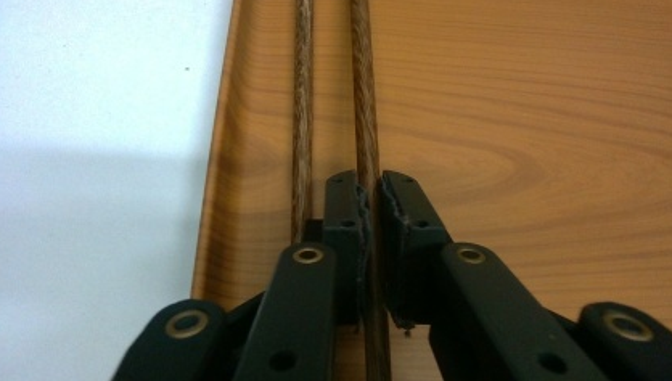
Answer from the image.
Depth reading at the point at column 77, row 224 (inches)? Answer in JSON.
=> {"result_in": 4.1}
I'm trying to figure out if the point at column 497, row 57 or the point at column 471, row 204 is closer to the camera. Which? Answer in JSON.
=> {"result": "point at column 471, row 204"}
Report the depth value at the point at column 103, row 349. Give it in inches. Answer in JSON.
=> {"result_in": 3.6}
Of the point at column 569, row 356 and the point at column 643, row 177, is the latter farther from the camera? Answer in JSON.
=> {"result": true}
